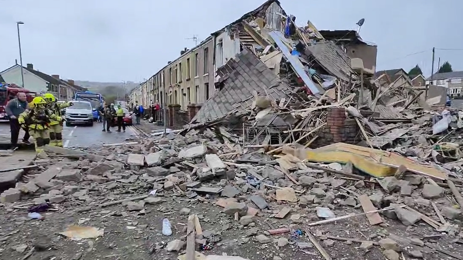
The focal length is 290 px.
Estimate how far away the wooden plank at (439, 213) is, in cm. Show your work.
Edges: (432, 201), (444, 224)
Actual size ≈ 34.8 cm
Size in the image = sqrt((444 - 432)^2 + (224 - 201)^2) = 26 px
Depth = focal length * actual size / size in the image = 290 * 34.8 / 26 = 388.2 cm
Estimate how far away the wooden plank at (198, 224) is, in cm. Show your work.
Edges: (194, 214), (200, 234)
Actual size ≈ 27.1 cm
Size in the image = sqrt((200 - 194)^2 + (234 - 214)^2) = 21 px
Depth = focal length * actual size / size in the image = 290 * 27.1 / 21 = 374.2 cm
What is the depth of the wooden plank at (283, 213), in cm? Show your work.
Edges: (277, 218), (289, 207)
Actual size ≈ 22.7 cm
Size in the image = sqrt((289 - 277)^2 + (218 - 207)^2) = 16 px
Depth = focal length * actual size / size in the image = 290 * 22.7 / 16 = 411.4 cm
